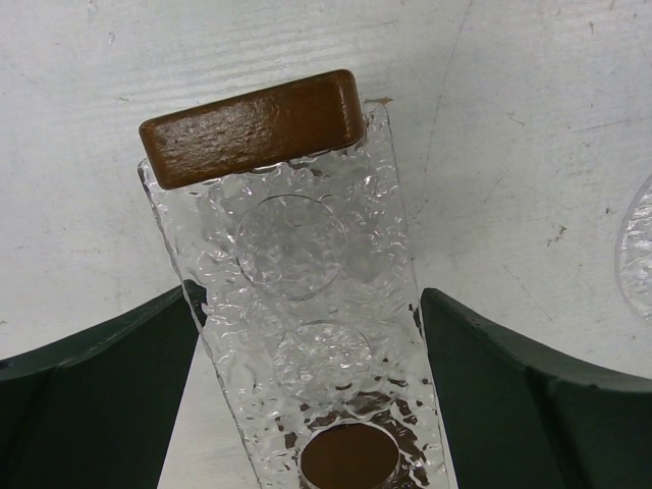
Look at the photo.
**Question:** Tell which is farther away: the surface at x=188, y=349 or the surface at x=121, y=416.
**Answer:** surface at x=188, y=349

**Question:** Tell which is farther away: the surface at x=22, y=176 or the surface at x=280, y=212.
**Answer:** surface at x=22, y=176

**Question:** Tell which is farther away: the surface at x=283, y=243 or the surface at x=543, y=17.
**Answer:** surface at x=543, y=17

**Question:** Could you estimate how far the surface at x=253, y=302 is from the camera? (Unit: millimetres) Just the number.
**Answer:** 133

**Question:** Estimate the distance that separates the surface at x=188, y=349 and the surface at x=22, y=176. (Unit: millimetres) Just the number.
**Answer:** 123

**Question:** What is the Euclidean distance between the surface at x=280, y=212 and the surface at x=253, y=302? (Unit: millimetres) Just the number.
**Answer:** 32

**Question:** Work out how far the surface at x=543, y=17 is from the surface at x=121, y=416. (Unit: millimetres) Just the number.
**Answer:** 211

